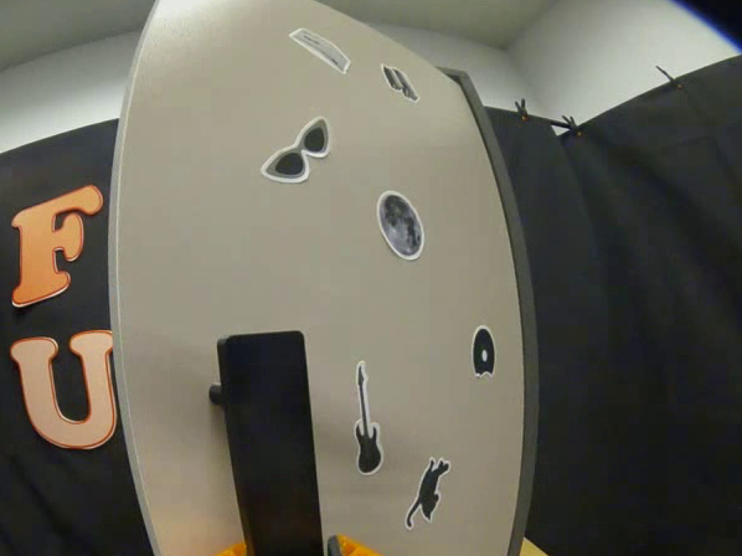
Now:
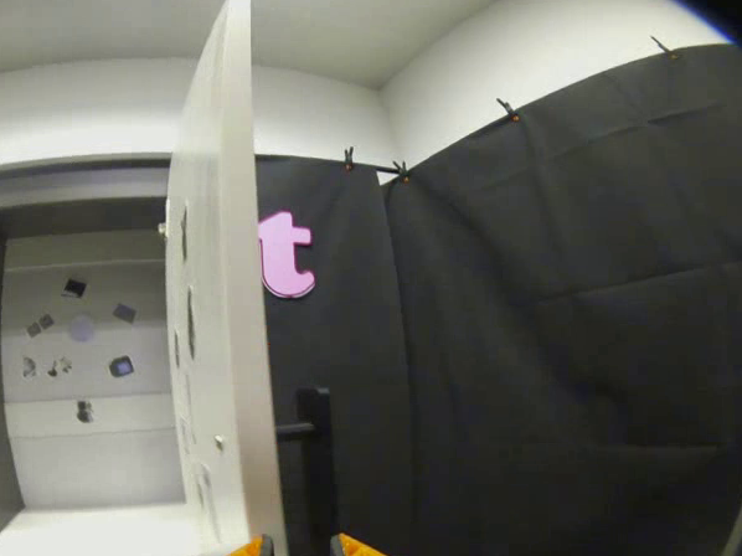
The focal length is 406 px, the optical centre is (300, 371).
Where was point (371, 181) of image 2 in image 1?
[549, 135]
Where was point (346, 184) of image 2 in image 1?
[525, 137]
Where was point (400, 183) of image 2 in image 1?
[572, 137]
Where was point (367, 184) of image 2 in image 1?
[546, 138]
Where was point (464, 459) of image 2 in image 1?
[665, 430]
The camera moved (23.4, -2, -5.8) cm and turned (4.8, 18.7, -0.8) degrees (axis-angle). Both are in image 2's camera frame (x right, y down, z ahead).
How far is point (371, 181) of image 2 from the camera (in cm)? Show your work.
In image 1: (549, 135)
Lens distortion: too large to triangulate
Depth ≈ 127.8 cm
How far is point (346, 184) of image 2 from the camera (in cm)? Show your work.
In image 1: (525, 137)
Lens distortion: too large to triangulate
Depth ≈ 124.2 cm
